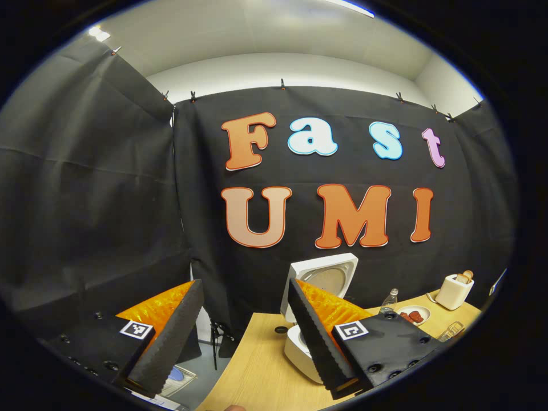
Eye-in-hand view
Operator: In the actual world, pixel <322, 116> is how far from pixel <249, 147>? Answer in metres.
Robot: 0.416 meters.
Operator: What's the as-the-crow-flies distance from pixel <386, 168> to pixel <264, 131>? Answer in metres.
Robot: 0.628 meters.
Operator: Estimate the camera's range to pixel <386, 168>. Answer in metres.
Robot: 0.728 meters.
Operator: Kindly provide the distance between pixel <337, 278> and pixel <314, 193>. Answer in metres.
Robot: 0.431 meters.
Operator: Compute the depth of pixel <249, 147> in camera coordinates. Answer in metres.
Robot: 0.843 meters.
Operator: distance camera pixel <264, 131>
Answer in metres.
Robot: 0.834 meters.
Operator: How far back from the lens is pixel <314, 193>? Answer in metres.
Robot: 0.786 meters.
